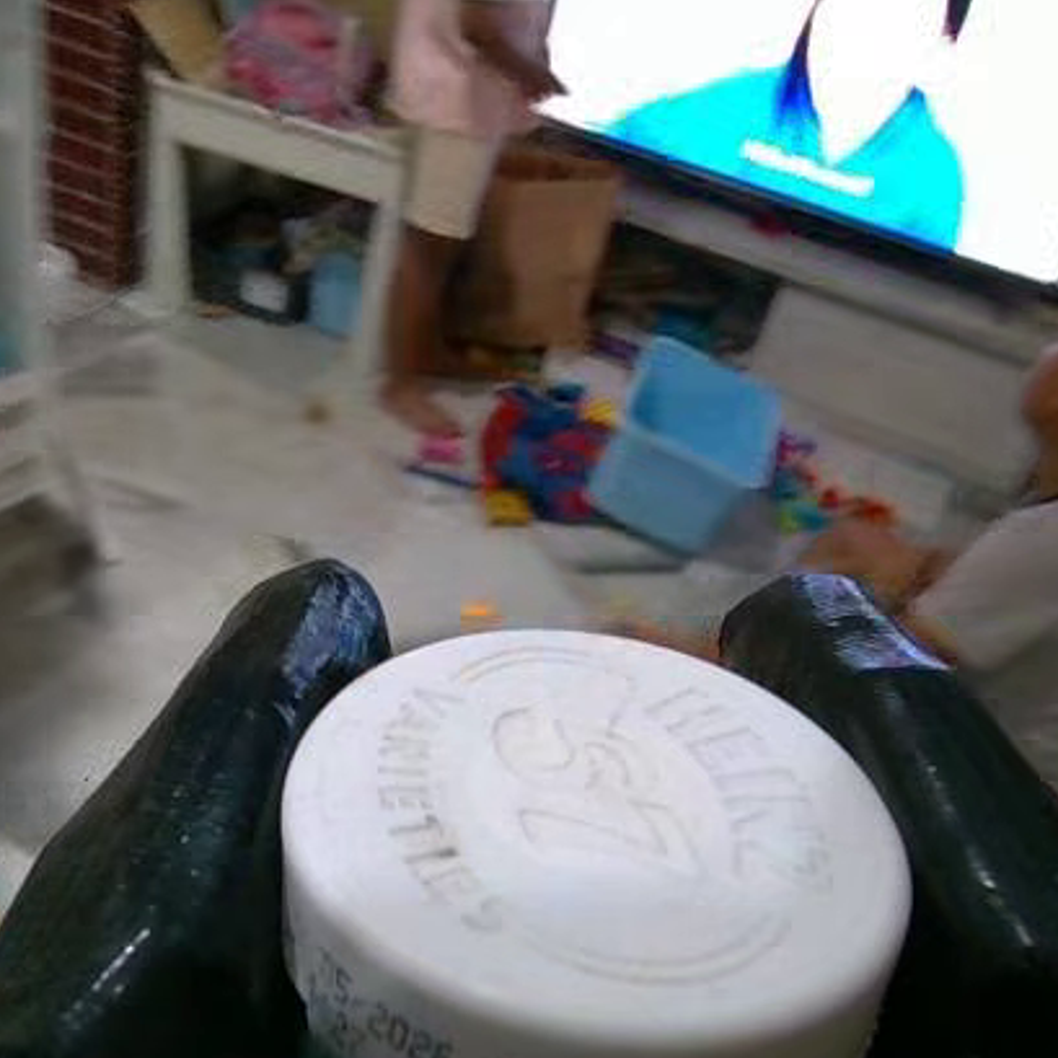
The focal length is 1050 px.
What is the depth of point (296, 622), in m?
0.082
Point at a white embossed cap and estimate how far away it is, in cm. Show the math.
Pixel: (601, 885)
Endpoints: (288, 913), (906, 913)
Span in the image = 906 − 288 = 618 px
True span ≈ 3.4 cm
Depth = focal length × true span / span in the image = 1050 × 3.4 / 618 = 5.8 cm
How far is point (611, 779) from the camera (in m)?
0.063
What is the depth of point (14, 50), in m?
0.790
